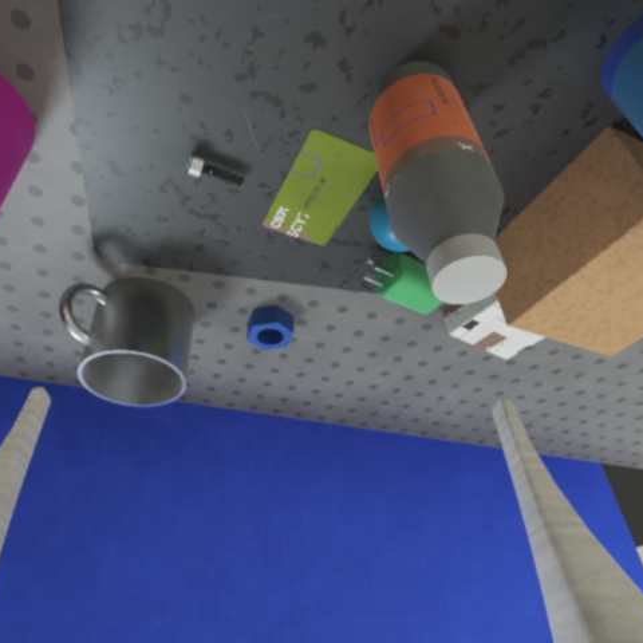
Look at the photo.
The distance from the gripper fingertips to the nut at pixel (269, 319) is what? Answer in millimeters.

Approximately 325 millimeters

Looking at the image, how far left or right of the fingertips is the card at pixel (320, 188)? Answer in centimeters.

Right 3.1 centimeters

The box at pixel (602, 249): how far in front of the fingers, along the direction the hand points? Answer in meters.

Approximately 0.165 meters

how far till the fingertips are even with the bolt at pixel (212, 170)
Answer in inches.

Approximately 8.8 inches

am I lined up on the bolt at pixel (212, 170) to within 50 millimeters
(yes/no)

No

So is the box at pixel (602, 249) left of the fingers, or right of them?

Right

